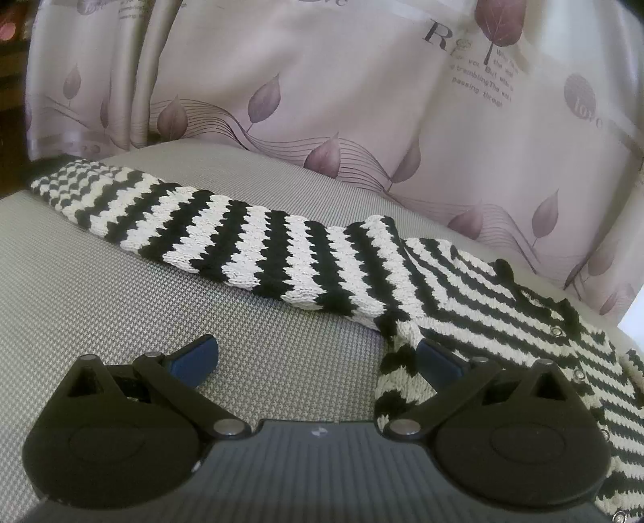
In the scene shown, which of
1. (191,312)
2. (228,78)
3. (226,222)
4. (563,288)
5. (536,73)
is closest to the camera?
(191,312)

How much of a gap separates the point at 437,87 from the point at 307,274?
0.35 metres

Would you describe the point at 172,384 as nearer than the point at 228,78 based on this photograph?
Yes

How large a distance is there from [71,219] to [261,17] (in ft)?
1.34

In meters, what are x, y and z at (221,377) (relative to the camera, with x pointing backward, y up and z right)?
(-0.140, -0.058, -0.050)

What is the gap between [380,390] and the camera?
0.502 ft

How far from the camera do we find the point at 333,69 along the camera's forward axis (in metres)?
0.39

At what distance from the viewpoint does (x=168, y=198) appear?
24.6 centimetres

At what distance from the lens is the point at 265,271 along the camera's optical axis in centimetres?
21.1

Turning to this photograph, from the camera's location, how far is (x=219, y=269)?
189 millimetres

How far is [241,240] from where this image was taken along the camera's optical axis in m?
0.23

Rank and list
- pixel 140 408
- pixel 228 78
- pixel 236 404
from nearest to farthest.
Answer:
pixel 140 408, pixel 236 404, pixel 228 78

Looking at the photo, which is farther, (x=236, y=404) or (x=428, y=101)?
(x=428, y=101)

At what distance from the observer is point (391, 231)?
291 mm

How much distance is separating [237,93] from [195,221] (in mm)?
327

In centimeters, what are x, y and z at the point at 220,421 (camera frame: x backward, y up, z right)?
(-6.2, -3.7, -2.3)

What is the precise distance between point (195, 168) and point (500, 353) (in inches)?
16.03

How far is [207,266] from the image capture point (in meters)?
0.19

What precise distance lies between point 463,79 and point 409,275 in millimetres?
290

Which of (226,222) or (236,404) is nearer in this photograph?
(236,404)

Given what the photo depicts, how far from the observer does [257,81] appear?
1.376 feet

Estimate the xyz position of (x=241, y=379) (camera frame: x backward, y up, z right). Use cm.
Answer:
(-14.3, -5.9, -4.0)

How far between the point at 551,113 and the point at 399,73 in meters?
0.27
